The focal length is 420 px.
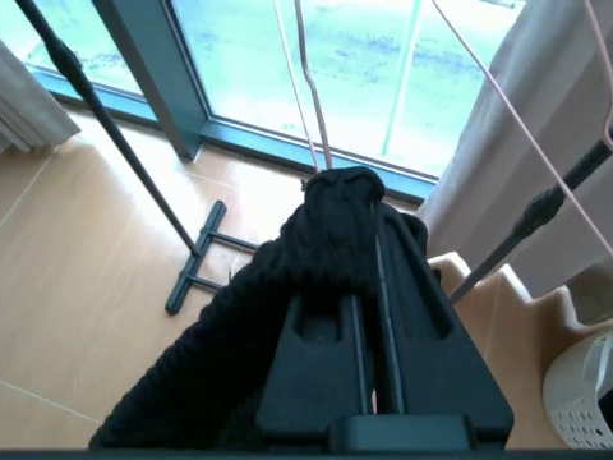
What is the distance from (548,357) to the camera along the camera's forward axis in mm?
1100

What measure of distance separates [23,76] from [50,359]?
33.35 inches

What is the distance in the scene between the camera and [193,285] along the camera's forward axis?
1.284m

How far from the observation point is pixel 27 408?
1155 millimetres

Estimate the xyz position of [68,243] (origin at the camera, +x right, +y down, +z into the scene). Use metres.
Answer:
(-0.766, 0.043, 1.357)

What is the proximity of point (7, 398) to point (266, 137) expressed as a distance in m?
1.090

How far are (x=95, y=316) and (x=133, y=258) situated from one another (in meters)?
0.200

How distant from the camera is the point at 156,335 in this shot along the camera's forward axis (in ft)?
4.015

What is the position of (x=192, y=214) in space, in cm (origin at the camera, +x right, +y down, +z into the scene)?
(-37.5, -5.3, 138.0)

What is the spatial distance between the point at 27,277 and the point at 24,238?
5.64 inches

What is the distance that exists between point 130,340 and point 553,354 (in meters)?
1.202

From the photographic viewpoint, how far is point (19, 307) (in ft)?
4.177

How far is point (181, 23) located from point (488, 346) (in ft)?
4.189

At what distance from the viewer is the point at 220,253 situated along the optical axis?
1.320 m

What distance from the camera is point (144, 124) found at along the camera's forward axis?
5.025 feet

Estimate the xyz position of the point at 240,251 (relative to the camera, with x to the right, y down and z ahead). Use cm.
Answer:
(-20.6, 6.7, 131.7)

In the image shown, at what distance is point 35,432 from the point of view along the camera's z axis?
3.703 ft

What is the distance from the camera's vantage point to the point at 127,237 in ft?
4.454
